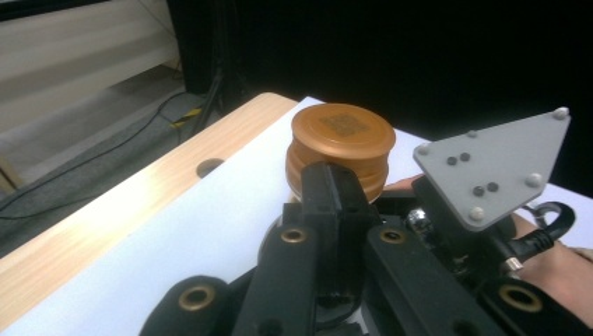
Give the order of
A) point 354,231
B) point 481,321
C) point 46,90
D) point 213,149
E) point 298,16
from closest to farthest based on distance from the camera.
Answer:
point 481,321 → point 354,231 → point 213,149 → point 298,16 → point 46,90

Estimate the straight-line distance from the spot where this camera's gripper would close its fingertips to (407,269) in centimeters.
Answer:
5.6

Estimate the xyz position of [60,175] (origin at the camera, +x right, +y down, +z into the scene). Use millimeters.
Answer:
(-1021, 32, 1304)

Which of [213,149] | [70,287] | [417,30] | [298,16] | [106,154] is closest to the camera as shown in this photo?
[70,287]

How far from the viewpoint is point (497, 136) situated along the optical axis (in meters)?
0.148

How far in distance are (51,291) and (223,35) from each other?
114.5 cm

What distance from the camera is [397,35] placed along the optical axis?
81.9 cm

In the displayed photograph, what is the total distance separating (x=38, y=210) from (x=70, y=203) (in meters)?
0.106

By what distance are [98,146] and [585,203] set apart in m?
1.719

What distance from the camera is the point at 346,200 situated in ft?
0.285

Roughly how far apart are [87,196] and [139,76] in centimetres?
102.5

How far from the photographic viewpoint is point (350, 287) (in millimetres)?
82

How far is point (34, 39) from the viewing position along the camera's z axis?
110.7cm

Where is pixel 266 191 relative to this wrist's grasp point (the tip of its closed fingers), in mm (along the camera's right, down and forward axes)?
(-51, 24, 301)

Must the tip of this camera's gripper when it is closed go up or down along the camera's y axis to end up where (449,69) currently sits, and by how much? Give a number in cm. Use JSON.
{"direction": "up", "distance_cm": 26.3}

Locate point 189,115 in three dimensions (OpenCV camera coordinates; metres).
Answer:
(-0.597, -0.294, 1.688)

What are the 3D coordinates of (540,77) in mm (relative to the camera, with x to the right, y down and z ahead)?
(550, -204, 679)

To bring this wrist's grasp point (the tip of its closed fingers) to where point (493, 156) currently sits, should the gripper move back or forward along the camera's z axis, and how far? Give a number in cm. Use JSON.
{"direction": "forward", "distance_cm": 2.8}

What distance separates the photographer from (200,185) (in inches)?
16.24

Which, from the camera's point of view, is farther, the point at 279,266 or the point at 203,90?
the point at 203,90

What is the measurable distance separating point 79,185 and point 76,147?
0.884 feet

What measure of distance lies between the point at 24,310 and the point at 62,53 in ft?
4.155

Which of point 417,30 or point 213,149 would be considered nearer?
point 213,149

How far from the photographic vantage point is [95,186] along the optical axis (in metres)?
1.282

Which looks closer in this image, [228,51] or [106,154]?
[228,51]

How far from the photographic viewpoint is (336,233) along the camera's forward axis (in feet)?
0.262

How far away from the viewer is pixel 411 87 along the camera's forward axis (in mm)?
869
